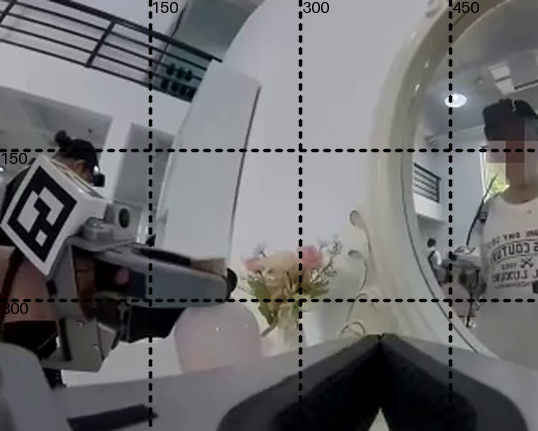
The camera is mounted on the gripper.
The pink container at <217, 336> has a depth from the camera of 22.6cm.
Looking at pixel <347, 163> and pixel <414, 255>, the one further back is pixel <347, 163>.
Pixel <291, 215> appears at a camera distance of 63.2cm.
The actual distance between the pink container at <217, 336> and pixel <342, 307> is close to 23.6cm.
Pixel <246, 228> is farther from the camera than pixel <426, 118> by 61.4cm.
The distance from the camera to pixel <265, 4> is 210.5cm.
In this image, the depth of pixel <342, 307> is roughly 39.4cm.
